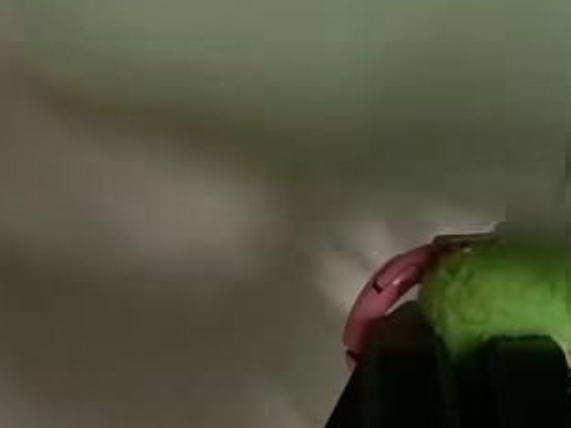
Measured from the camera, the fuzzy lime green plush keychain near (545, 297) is seven centimetres away.
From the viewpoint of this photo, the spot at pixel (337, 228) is eleven centimetres away.
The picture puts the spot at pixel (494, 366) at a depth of seven centimetres.
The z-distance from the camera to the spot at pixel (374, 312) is eight centimetres.
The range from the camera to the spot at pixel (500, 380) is seven centimetres.
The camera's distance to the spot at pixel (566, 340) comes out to seven centimetres.
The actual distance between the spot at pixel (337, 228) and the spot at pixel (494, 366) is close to five centimetres.
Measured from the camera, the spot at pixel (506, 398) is seven centimetres away.
